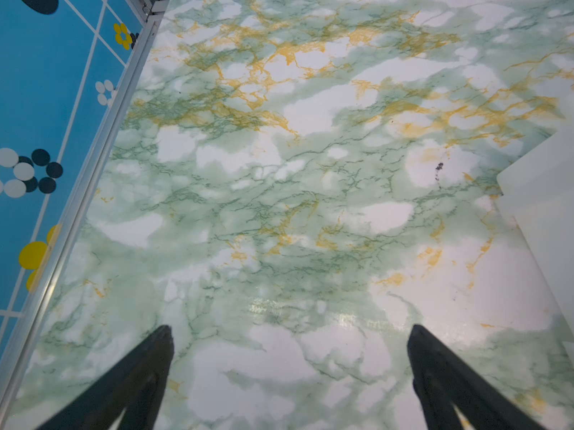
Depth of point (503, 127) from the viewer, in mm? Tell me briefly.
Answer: The distance between the lens and point (503, 127) is 205 millimetres.
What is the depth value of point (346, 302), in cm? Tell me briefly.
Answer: The depth of point (346, 302) is 18.2 centimetres.
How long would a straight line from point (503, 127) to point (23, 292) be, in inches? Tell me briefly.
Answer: The 3D distance between point (503, 127) and point (23, 292) comes to 18.8 inches.
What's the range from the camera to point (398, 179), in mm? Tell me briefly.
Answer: Seen from the camera, point (398, 179) lies at a depth of 203 millimetres.
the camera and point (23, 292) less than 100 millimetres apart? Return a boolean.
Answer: false
